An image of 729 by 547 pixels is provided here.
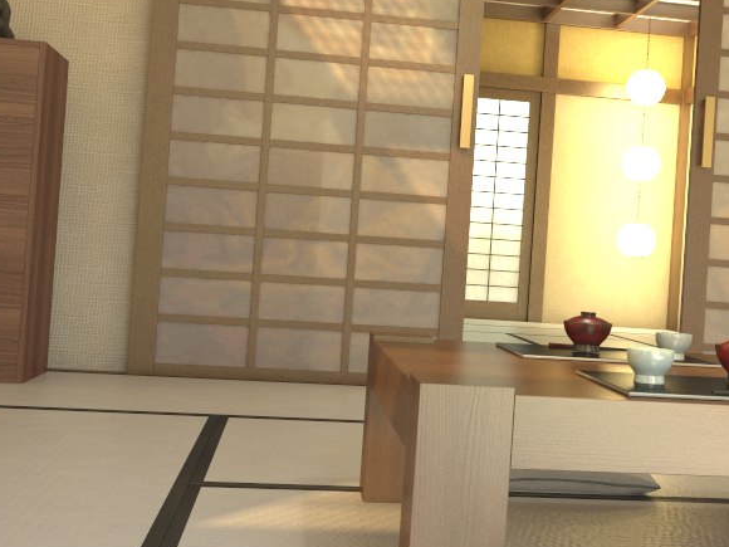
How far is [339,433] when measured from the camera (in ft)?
10.7

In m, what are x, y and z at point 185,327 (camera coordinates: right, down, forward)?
(-0.70, 0.21, 4.51)

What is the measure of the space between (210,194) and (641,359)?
3044mm

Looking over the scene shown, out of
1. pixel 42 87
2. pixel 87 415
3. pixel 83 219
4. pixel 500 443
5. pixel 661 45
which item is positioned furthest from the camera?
pixel 661 45

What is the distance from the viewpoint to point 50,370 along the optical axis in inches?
175

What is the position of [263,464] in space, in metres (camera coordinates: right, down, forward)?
(-0.24, 0.46, 2.73)

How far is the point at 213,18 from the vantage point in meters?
4.50

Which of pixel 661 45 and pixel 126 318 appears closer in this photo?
pixel 126 318

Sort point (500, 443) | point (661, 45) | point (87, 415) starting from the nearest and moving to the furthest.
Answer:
1. point (500, 443)
2. point (87, 415)
3. point (661, 45)

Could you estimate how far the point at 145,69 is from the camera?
4582 millimetres

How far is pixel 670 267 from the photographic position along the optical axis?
10743 mm

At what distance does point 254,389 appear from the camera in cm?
420

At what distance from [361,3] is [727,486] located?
8.51 ft

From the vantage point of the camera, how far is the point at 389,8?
454cm

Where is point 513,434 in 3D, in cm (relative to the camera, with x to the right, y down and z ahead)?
(20, 22, 150)

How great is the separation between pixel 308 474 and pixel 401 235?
204 centimetres

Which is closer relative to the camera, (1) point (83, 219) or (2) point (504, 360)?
(2) point (504, 360)

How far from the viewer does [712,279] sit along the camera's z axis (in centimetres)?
464

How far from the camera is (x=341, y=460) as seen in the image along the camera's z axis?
2828 mm

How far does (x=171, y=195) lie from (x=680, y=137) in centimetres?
734

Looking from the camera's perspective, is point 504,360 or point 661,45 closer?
point 504,360

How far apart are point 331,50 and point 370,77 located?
0.19 meters

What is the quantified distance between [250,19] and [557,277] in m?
6.70
